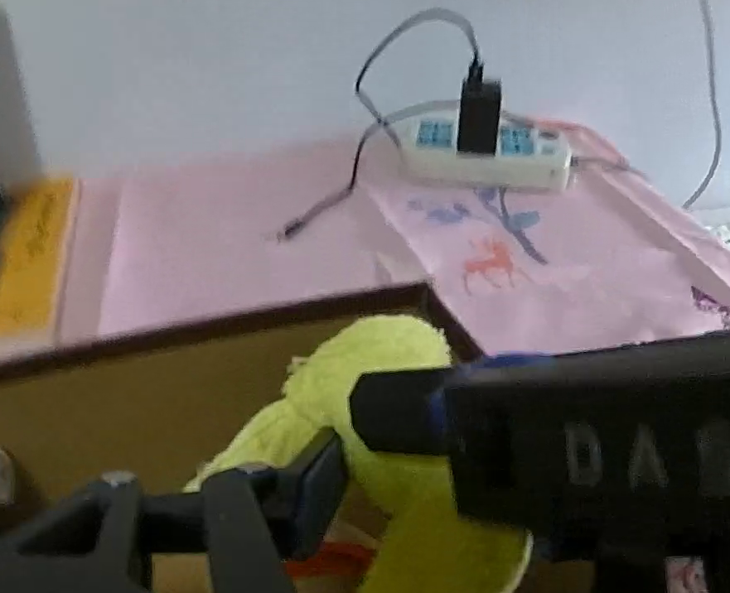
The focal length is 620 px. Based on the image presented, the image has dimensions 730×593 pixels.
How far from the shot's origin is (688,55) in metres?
0.696

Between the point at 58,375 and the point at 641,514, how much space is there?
226 millimetres

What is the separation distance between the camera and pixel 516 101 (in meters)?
0.669

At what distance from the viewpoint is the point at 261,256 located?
1.544 feet

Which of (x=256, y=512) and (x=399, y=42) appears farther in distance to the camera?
(x=399, y=42)

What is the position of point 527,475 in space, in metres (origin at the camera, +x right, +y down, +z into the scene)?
(0.018, 0.020, 0.065)

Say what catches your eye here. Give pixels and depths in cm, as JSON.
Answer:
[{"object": "cardboard box", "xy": [116, 403], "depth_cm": 23.9}]

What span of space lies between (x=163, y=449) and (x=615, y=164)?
0.546m

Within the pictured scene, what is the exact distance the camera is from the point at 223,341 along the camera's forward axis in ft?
0.792

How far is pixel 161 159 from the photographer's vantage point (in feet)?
1.917

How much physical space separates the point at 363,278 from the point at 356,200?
0.120m

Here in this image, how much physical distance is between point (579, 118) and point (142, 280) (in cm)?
54.7

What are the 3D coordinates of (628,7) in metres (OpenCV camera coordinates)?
(0.306, -0.350, 0.632)

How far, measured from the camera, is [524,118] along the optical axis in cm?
68.4

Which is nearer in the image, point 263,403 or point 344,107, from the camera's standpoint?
point 263,403

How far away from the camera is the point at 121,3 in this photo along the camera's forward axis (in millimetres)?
484

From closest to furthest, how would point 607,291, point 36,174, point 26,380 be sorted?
point 26,380 → point 607,291 → point 36,174

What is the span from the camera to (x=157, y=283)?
430 millimetres
